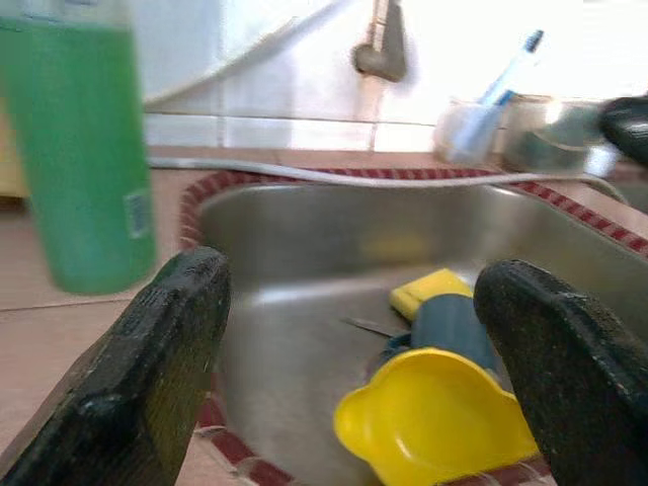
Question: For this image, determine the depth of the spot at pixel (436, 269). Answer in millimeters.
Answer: about 535 millimeters

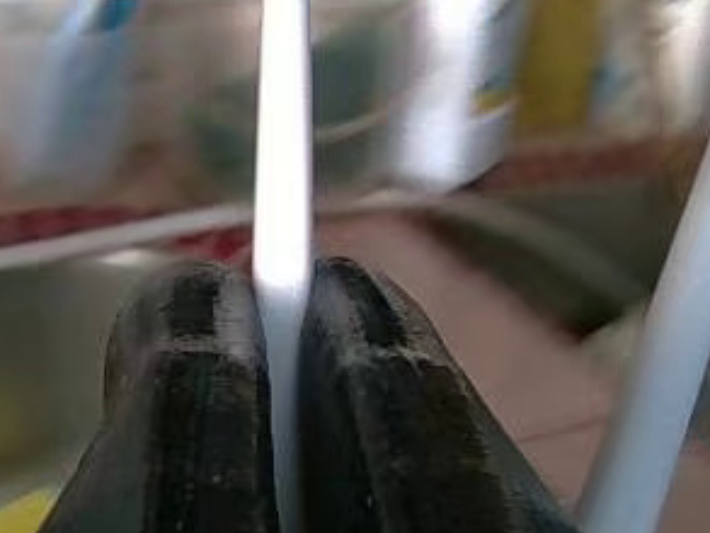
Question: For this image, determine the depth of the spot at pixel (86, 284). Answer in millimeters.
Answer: about 410 millimeters

